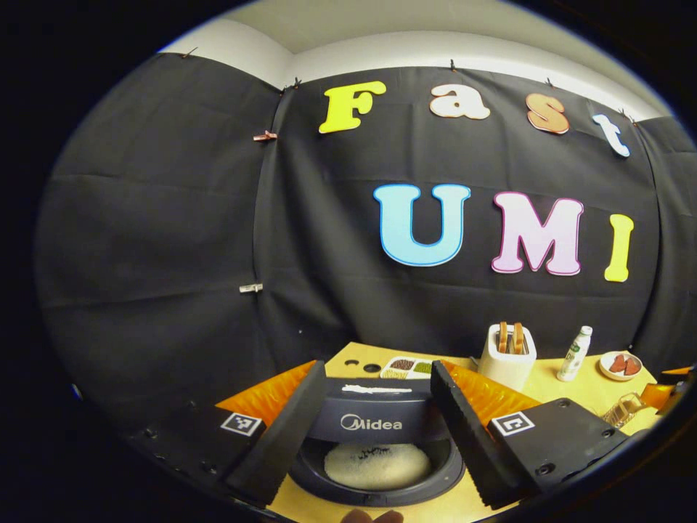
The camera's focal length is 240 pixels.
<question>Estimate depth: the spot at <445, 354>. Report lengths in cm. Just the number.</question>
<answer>74.8</answer>
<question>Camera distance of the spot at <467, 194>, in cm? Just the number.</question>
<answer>67.0</answer>
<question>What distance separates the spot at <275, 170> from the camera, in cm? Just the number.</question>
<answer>91.0</answer>
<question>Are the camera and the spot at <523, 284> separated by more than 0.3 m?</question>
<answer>yep</answer>
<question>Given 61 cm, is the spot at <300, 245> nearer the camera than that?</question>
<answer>nope</answer>
